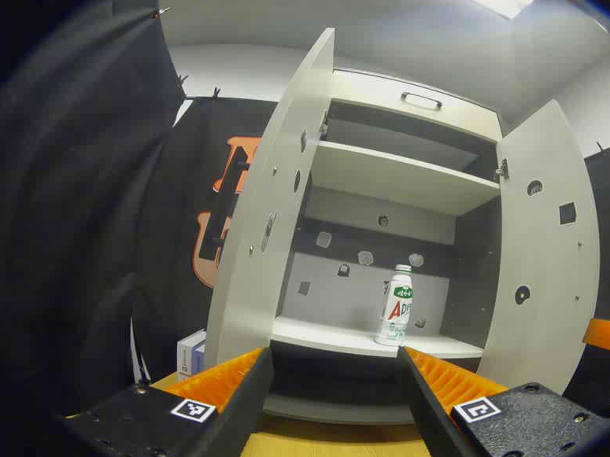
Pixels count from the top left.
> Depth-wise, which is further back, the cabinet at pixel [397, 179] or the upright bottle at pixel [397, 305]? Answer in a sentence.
The cabinet is more distant.
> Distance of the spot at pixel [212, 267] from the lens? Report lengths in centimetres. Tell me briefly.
88.5 cm, roughly.
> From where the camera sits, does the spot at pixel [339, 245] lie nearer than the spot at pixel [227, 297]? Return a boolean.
False
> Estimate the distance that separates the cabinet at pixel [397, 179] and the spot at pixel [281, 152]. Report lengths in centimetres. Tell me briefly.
Best guess: 41.2 cm.
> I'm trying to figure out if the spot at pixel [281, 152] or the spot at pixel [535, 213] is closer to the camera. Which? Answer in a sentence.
I'd say the spot at pixel [281, 152].
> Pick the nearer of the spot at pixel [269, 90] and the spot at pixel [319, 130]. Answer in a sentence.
The spot at pixel [319, 130] sits closer.
